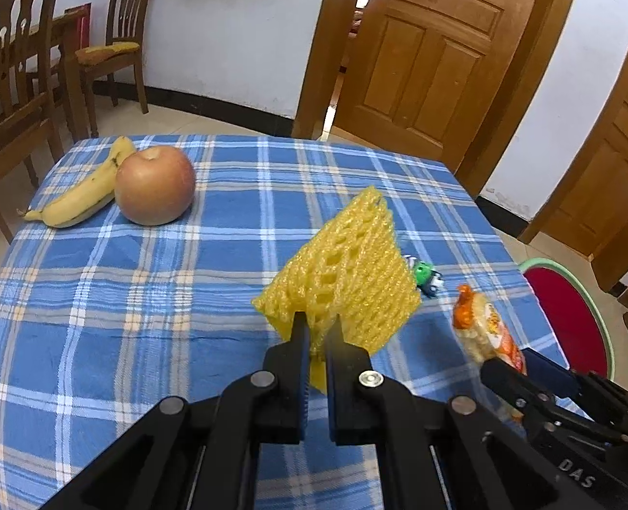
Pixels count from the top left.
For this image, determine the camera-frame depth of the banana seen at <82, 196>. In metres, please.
0.20
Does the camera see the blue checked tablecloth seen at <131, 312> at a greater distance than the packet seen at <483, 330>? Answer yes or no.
Yes.
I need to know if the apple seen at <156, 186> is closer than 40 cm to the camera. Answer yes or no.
Yes.
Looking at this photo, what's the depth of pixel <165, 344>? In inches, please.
7
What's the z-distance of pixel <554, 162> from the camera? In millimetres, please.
1010
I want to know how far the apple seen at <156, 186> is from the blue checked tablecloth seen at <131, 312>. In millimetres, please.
95
